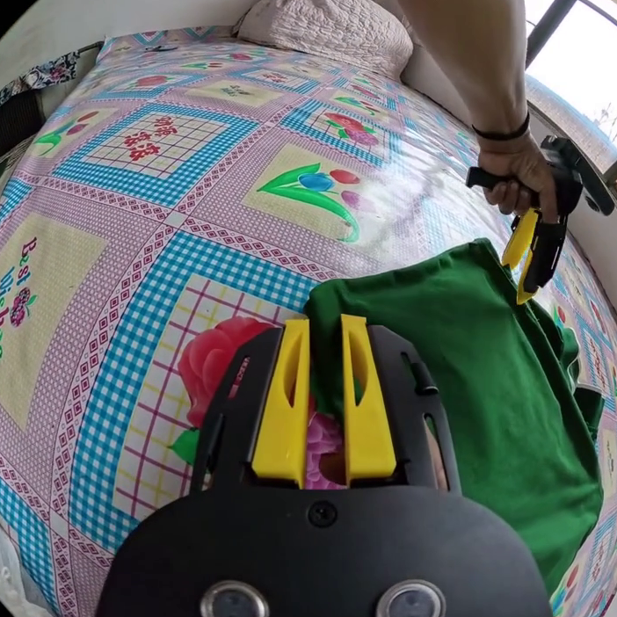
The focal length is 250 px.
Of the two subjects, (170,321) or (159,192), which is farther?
(159,192)

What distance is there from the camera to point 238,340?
0.169m

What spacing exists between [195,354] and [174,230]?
0.115 m

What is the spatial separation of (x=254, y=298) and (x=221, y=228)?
78mm

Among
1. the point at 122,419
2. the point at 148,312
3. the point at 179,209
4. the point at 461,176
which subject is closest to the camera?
the point at 122,419

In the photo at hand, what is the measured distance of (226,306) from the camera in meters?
0.178

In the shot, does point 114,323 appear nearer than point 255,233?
Yes

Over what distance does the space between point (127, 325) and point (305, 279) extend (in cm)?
14.3

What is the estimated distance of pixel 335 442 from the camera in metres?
0.146

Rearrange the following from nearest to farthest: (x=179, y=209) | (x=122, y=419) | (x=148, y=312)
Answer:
(x=122, y=419) < (x=148, y=312) < (x=179, y=209)

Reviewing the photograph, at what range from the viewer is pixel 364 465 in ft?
0.186

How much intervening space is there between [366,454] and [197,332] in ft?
0.466

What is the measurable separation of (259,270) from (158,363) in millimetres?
104

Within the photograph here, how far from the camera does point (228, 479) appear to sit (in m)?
0.055

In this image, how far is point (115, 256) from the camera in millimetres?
173

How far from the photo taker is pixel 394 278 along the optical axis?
0.680 feet

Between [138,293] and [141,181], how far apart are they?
5.79 inches

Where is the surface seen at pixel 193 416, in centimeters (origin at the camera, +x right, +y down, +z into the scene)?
(-7.3, 6.6, 13.8)

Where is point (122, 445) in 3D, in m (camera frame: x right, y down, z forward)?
(-0.119, 0.082, 0.117)

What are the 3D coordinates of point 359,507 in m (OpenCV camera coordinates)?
(0.010, 0.043, 0.042)

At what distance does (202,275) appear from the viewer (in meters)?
0.185

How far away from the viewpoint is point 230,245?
8.07 inches
